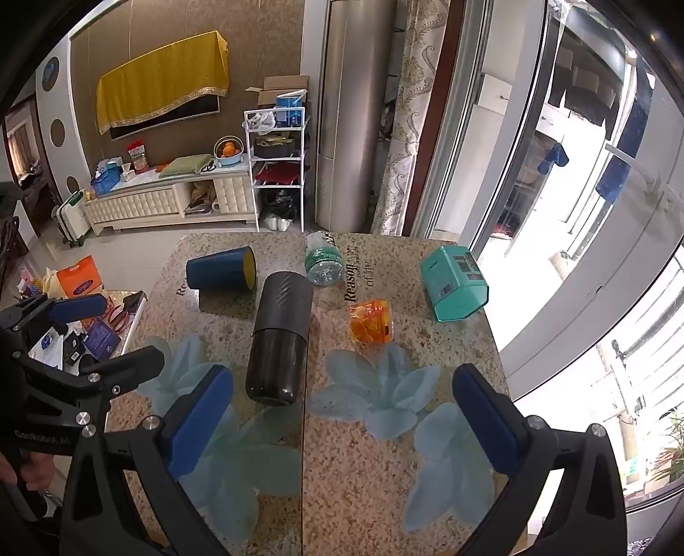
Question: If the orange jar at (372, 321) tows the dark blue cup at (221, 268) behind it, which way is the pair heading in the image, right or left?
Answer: Right.

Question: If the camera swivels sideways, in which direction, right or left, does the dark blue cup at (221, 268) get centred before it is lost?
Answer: Left.

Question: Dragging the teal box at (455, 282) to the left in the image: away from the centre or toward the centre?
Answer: Toward the centre.

